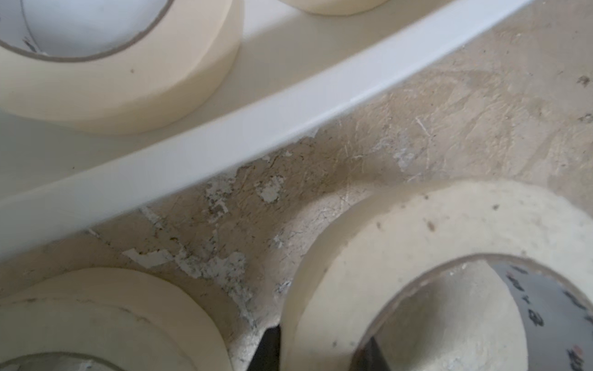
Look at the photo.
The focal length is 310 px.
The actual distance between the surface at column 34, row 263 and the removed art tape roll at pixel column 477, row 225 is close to seven inches.
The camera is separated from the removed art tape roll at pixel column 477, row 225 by three inches.
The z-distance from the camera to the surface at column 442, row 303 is six inches.
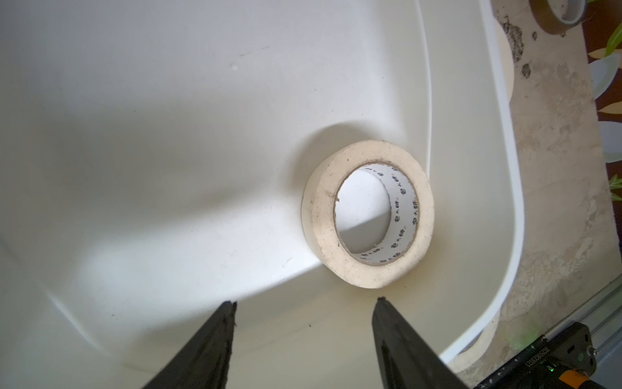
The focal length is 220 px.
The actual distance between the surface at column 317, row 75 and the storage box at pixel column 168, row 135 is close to five inches.
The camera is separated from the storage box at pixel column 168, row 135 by seven inches.
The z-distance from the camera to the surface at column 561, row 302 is twelve inches.
